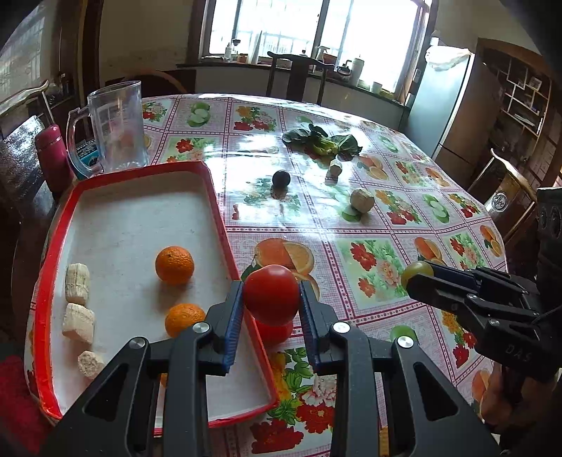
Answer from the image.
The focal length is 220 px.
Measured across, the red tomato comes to 2.9 cm.
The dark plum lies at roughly 30.7 cm from the camera.
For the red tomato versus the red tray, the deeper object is the red tray.
